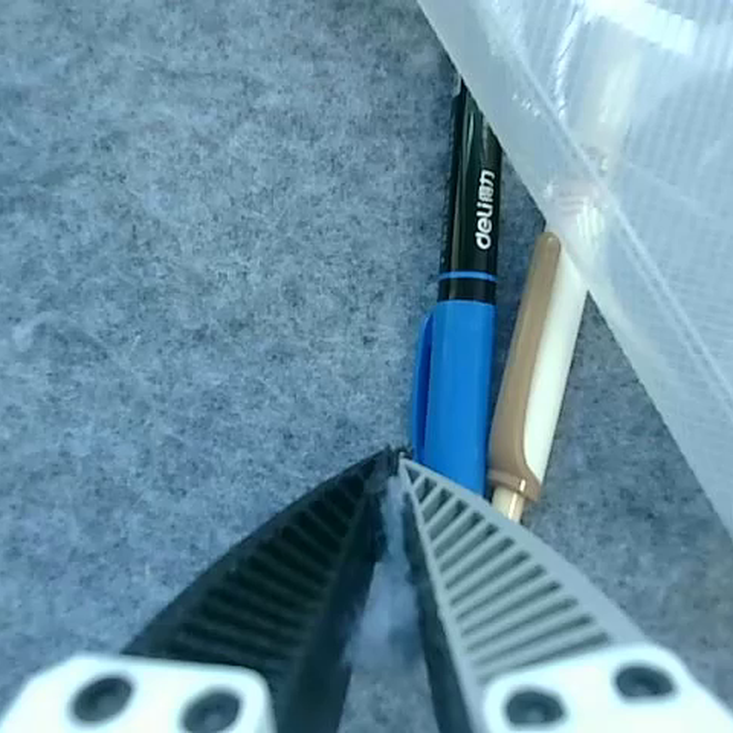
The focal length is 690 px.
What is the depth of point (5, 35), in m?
0.15
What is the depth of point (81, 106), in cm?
14.9
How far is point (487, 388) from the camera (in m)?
0.13
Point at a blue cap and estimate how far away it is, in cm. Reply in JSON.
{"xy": [457, 365], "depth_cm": 12.9}
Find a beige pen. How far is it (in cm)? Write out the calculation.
Pixel: (535, 384)
Edges: (506, 369), (565, 383)
Apparent span = sqrt((565 - 506)^2 + (383 - 369)^2) = 61 px
Real span: about 1.2 cm
Depth = focal length * real span / apparent span = 690 * 1.2 / 61 = 13.6 cm
